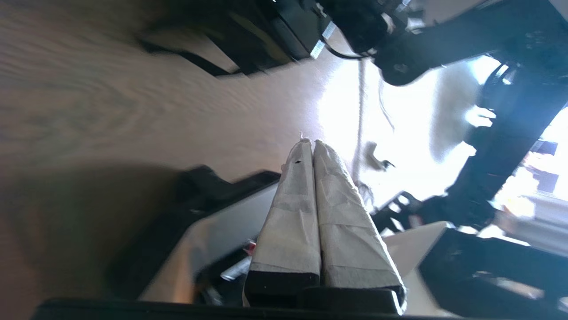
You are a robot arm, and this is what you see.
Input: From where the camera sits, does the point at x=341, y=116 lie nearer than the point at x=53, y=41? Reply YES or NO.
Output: NO
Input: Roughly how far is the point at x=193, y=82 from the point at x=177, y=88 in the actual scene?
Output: Around 4.5 cm.
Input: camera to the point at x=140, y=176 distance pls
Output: It's 63.2 cm away.
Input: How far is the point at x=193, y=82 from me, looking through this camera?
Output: About 68.0 cm from the camera.
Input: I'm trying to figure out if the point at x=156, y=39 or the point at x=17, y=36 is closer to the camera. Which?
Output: That would be the point at x=17, y=36.
